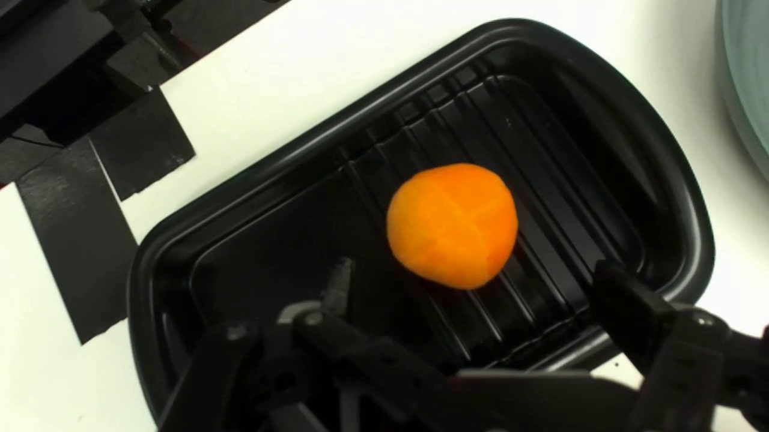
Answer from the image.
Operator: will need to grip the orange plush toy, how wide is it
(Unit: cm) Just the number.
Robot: 5.6
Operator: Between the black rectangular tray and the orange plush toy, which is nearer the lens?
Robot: orange plush toy
